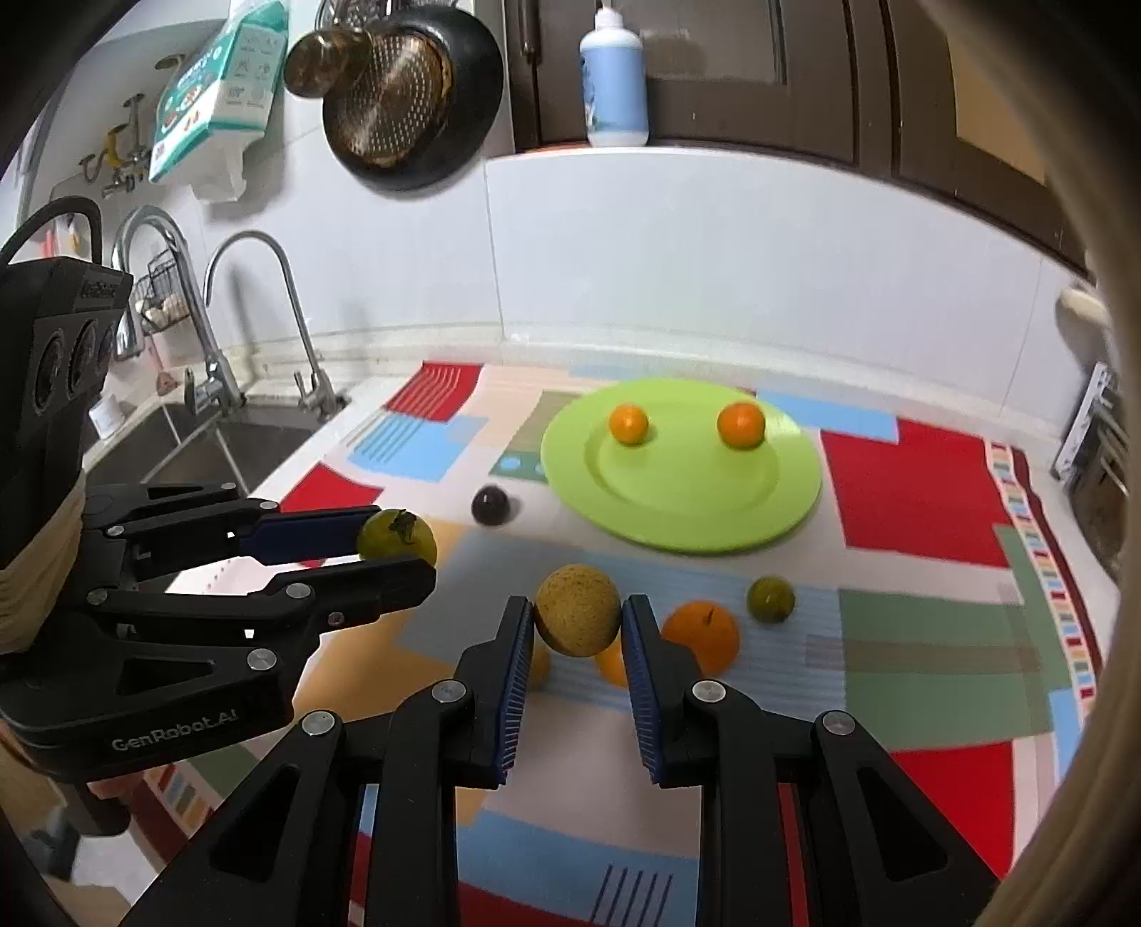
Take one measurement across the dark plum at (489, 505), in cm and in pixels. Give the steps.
Physical size: about 2.9 cm
Opposite edges: (476, 492), (506, 522)
Size in pixels = sqrt((506 - 476)^2 + (522 - 492)^2) = 42 px
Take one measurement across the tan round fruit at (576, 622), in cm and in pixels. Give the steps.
Physical size: about 2.5 cm
Opposite edges: (576, 564), (576, 657)
Size in pixels = 657 - 564 = 93 px
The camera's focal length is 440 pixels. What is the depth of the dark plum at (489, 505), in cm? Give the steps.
Distance from the camera = focal length * physical size / size in pixels = 440 * 2.9 / 42 = 30.4 cm
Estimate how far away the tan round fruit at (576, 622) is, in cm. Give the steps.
Distance from the camera = focal length * physical size / size in pixels = 440 * 2.5 / 93 = 11.8 cm
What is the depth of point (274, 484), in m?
0.354
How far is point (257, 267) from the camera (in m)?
0.472
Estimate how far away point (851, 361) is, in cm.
36.3
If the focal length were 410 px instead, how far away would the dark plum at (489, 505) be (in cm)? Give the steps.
Distance from the camera = focal length * physical size / size in pixels = 410 * 2.9 / 42 = 28.3 cm
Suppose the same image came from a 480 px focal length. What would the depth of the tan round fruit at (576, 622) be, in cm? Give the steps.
Distance from the camera = focal length * physical size / size in pixels = 480 * 2.5 / 93 = 12.9 cm
